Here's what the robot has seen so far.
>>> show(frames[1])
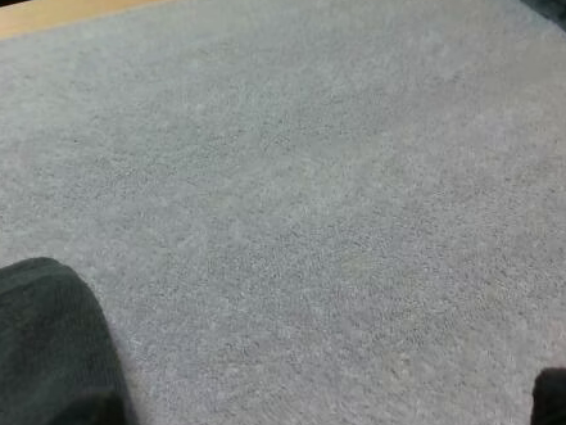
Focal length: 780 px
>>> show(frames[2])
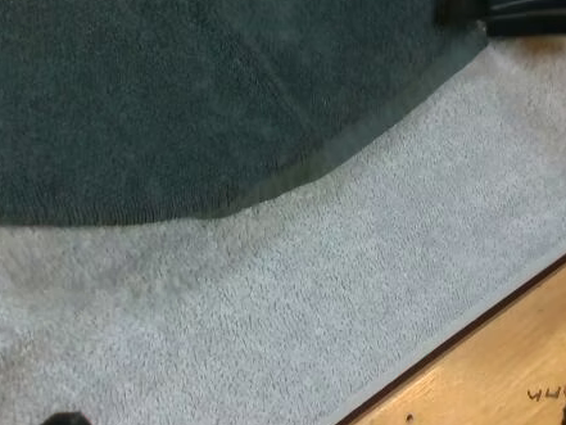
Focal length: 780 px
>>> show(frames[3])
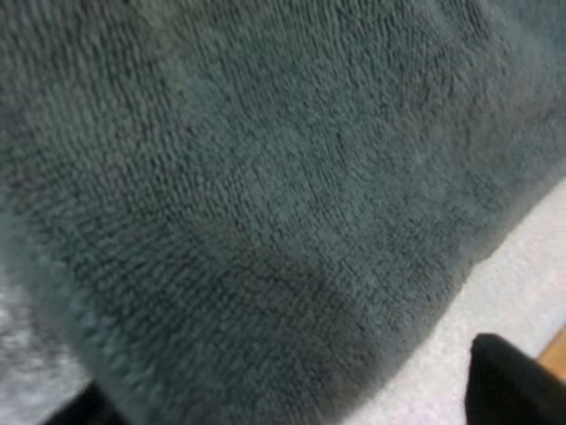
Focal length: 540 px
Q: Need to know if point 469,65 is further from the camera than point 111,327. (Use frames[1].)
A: Yes.
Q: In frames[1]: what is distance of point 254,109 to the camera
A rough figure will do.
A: 55 centimeters.
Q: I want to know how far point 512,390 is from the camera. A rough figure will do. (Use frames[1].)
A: 37 centimeters.
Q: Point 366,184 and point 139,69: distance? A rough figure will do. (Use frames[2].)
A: 13 centimeters.
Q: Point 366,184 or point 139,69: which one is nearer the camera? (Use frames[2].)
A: Point 139,69.
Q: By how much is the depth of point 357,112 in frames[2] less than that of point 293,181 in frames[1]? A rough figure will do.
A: 11 centimeters.
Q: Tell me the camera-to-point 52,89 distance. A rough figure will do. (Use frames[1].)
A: 58 centimeters.
